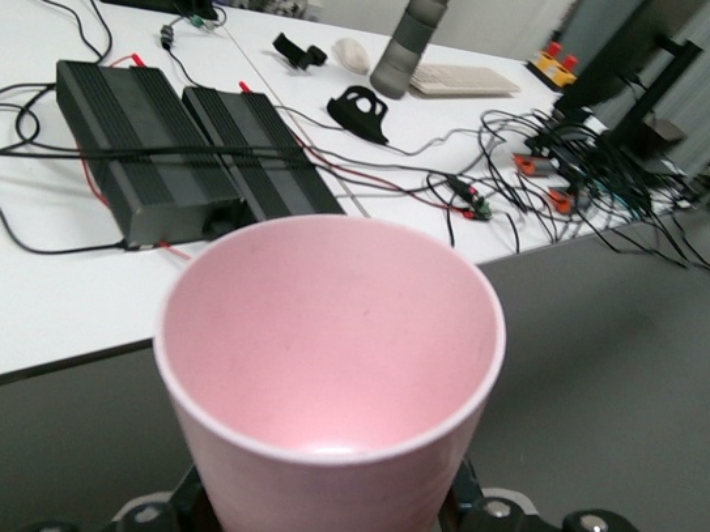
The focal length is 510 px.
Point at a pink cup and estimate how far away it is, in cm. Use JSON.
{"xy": [330, 345], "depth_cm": 14.7}
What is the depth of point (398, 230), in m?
0.13
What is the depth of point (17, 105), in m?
0.57
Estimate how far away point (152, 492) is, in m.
0.37
